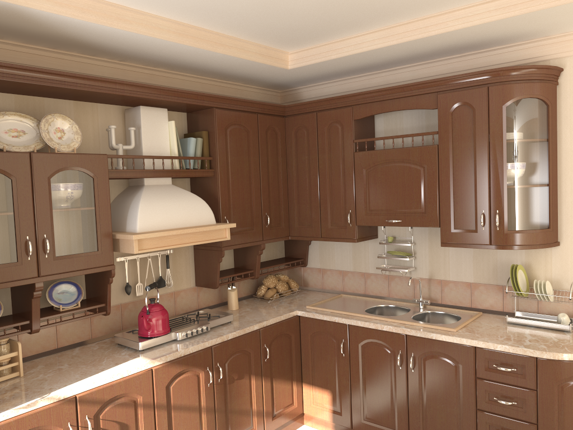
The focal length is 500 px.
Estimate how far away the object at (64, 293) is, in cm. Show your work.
Endpoints: (46, 295), (83, 295)
Actual span ≈ 20.1 cm
Span in pixels = 83 - 46 = 37 px
Distance from the camera = focal length · actual span / span in pixels = 500 · 20.1 / 37 = 271.6 cm
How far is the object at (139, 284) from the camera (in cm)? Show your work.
Endpoints: (139, 257), (139, 296)
Actual span ≈ 24.1 cm
Span in pixels = 296 - 257 = 39 px
Distance from the camera = focal length · actual span / span in pixels = 500 · 24.1 / 39 = 309.0 cm
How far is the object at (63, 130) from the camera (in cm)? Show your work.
Endpoints: (40, 133), (81, 133)
Actual span ≈ 21.5 cm
Span in pixels = 81 - 40 = 41 px
Distance from the camera = focal length · actual span / span in pixels = 500 · 21.5 / 41 = 262.2 cm
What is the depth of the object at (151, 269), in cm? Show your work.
Endpoints: (150, 256), (148, 291)
Actual span ≈ 22.9 cm
Span in pixels = √((150 - 148)² + (291 - 256)²) = 35 px
Distance from the camera = focal length · actual span / span in pixels = 500 · 22.9 / 35 = 327.1 cm
